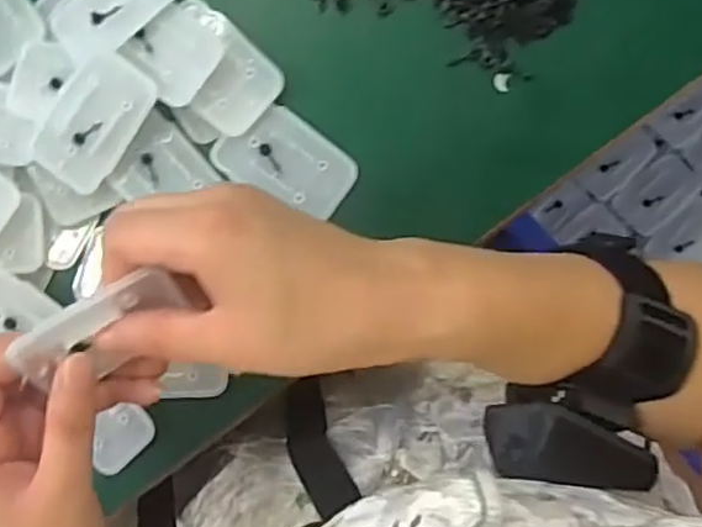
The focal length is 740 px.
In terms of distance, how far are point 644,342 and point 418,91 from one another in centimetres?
16.4

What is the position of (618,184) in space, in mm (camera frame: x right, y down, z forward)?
(224, -69, 696)

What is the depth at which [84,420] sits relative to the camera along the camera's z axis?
0.902ft

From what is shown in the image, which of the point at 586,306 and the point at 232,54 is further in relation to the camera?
the point at 232,54

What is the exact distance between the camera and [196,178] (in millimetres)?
381

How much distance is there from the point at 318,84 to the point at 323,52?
17 mm

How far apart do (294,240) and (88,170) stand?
0.164 meters

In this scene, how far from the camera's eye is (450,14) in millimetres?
388

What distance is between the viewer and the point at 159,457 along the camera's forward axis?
38.6 centimetres

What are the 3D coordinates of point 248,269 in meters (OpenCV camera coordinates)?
(-0.035, 0.002, 0.252)

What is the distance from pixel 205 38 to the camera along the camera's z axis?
0.361 m

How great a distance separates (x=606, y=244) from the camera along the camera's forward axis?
324 mm

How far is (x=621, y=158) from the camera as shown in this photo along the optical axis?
2.280 feet

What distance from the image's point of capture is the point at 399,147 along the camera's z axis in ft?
1.283

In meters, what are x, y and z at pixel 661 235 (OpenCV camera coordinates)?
(0.259, -0.026, 0.701)

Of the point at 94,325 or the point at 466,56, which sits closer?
the point at 94,325

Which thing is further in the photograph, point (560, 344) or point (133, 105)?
point (133, 105)

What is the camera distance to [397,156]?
391 mm

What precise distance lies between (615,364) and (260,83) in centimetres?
20.5

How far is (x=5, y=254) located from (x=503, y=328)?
0.807ft

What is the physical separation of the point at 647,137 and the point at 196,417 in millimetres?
491
